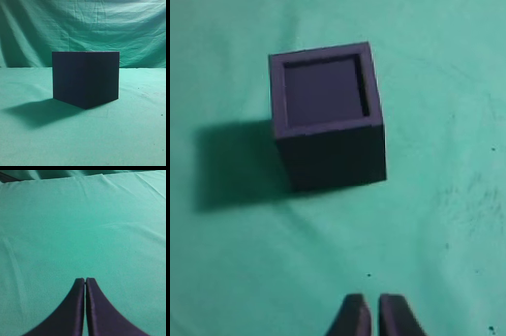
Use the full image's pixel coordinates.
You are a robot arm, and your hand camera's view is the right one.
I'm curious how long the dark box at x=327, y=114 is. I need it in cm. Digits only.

11.3

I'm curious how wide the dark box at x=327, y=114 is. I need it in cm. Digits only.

7.8

